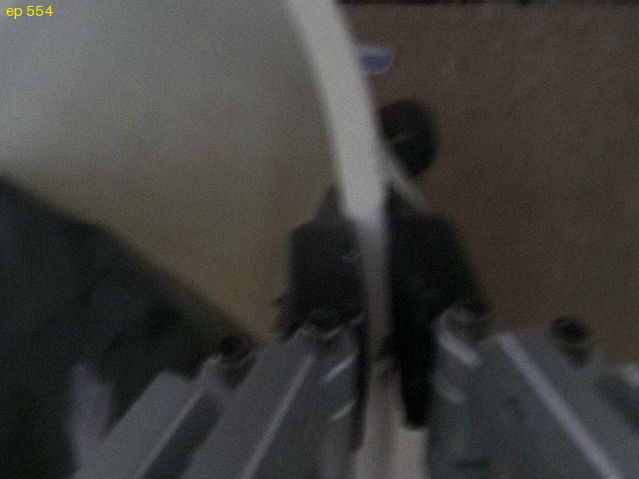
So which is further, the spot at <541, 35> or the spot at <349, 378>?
The spot at <541, 35>.
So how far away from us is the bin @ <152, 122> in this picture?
22.3 cm.
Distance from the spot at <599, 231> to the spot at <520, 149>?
7.8 cm.
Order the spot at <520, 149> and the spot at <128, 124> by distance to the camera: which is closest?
The spot at <128, 124>.
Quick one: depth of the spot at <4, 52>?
19.3 cm.
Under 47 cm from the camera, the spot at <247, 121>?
Yep.
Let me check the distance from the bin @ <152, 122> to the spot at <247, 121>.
5.2 cm.
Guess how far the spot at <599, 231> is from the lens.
35.3 cm.
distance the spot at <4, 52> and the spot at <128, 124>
5.6 cm.
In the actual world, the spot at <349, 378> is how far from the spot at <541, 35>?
39.1 cm.
